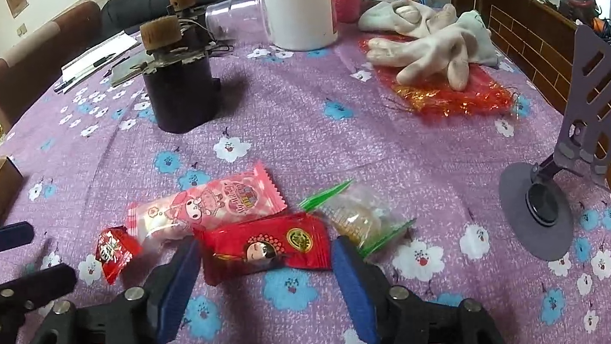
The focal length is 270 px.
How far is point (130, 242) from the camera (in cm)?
13.5
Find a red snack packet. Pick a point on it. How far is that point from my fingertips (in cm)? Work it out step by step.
Where the fingertips would meet: at (269, 243), depth ≈ 12.9 cm
Red snack packet: at (290, 239), depth ≈ 11.8 cm
Forward = object depth - fingertip depth = 11.8 - 12.9 = -1.1 cm
Right of the fingertips ≈ 1.0 cm
Down from the fingertips ≈ -0.5 cm
Distance = sqrt(forward^2 + right^2 + down^2) = sqrt((-1.1)^2 + 1.0^2 + (-0.5)^2) = 1.6 cm
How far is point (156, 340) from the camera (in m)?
0.058
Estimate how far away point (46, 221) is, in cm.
17.3
